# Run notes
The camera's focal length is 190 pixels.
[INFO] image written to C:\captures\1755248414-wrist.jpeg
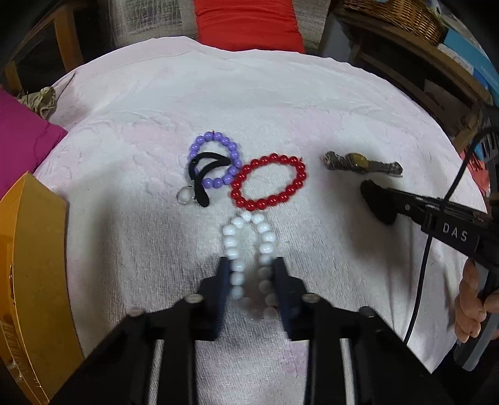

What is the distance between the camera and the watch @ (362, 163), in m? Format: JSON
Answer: {"answer_m": 0.168}
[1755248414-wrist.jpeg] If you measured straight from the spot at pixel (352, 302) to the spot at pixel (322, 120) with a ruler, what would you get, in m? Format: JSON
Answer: {"answer_m": 0.195}
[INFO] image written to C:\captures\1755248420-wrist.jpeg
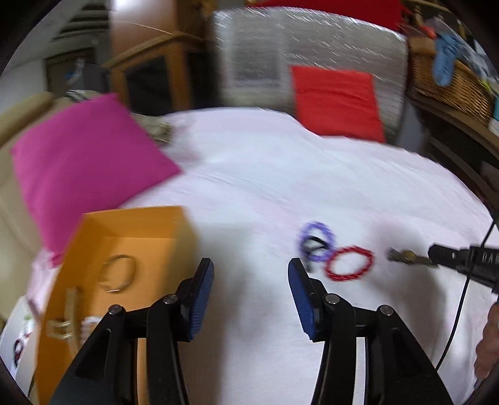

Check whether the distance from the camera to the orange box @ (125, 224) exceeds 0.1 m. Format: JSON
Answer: {"answer": true}
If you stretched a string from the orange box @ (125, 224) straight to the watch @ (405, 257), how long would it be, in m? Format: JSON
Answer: {"answer_m": 0.410}
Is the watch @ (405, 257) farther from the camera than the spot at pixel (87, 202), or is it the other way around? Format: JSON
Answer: {"answer": "spot at pixel (87, 202)"}
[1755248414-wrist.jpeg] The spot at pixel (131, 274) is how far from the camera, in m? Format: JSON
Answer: {"answer_m": 0.116}
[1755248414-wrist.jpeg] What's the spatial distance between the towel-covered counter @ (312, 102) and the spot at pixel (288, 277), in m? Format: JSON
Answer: {"answer_m": 0.233}
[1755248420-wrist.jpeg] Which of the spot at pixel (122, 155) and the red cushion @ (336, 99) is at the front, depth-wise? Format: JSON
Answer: {"answer": "spot at pixel (122, 155)"}
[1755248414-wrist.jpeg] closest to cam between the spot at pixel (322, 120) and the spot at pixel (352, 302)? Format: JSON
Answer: {"answer": "spot at pixel (352, 302)"}
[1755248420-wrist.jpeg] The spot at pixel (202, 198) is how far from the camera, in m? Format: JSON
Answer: {"answer_m": 0.341}
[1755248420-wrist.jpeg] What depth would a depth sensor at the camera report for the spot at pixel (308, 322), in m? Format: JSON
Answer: {"answer_m": 0.071}
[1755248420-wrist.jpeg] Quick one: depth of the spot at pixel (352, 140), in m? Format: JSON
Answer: {"answer_m": 0.554}
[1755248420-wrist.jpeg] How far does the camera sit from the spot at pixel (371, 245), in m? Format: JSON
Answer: {"answer_m": 0.232}
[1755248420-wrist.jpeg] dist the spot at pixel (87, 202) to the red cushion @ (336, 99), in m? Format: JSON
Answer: {"answer_m": 0.894}
